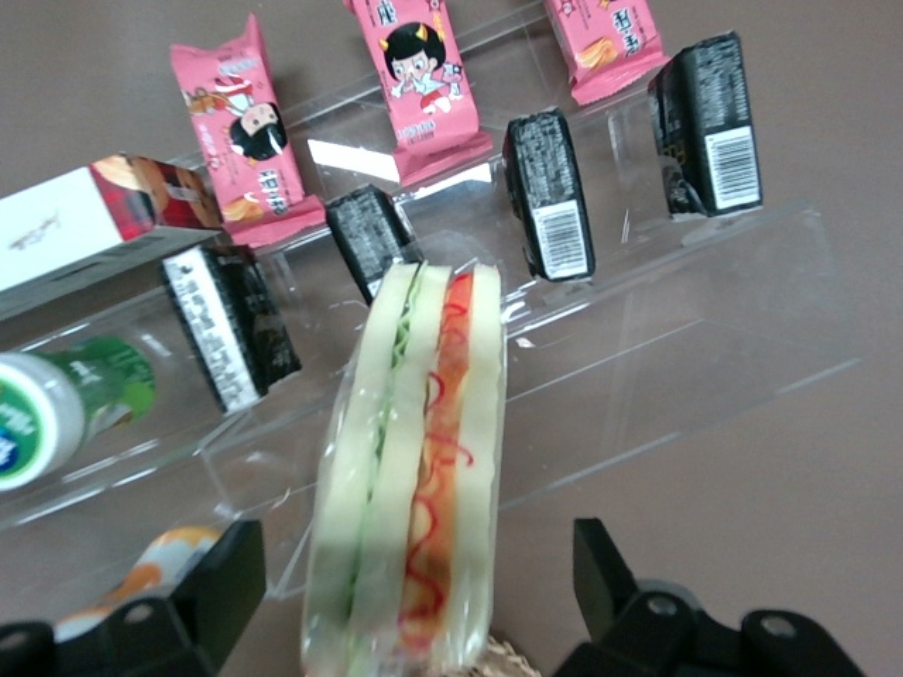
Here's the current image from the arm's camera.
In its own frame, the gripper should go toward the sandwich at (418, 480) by 0.2 centimetres to the left and 0.8 centimetres up.
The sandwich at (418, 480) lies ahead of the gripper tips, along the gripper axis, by 1.4 centimetres.
